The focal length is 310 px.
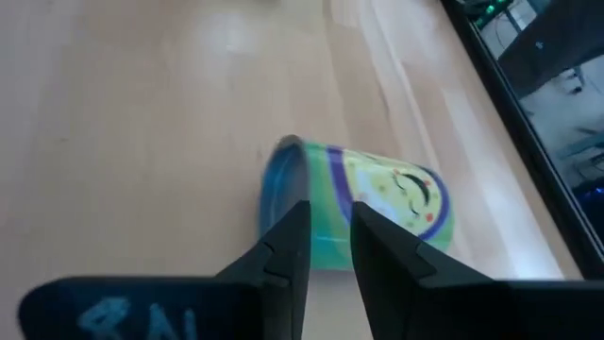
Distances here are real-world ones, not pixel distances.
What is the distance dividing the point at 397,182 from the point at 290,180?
50mm

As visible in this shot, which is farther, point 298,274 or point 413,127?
point 413,127

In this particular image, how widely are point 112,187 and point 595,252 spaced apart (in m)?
0.403

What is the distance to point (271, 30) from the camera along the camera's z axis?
261 mm

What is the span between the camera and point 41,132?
0.146 metres

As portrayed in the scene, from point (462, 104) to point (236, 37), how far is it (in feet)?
0.857

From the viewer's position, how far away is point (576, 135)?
2860 millimetres

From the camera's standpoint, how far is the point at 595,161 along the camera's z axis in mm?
2682

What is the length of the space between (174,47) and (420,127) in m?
0.220

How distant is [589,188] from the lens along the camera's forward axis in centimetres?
220.5

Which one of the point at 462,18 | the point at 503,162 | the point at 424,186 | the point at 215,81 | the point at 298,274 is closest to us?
the point at 298,274

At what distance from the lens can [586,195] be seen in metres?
2.196

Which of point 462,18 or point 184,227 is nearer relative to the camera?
point 184,227

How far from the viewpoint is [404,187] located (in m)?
0.142

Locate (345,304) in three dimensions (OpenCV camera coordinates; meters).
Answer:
(0.025, 0.076, 0.171)

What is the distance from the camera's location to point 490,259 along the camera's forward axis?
0.242 m

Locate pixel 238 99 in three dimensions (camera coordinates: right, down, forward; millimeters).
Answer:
(-43, -47, 209)

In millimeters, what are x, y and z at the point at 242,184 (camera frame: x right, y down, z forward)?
(-34, 9, 179)

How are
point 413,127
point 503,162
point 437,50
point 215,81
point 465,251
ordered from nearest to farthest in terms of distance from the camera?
point 215,81
point 465,251
point 413,127
point 503,162
point 437,50

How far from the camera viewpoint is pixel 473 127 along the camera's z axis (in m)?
0.332

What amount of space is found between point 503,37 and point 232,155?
3689mm

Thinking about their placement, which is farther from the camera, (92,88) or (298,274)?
(92,88)

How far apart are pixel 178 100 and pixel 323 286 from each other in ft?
0.459
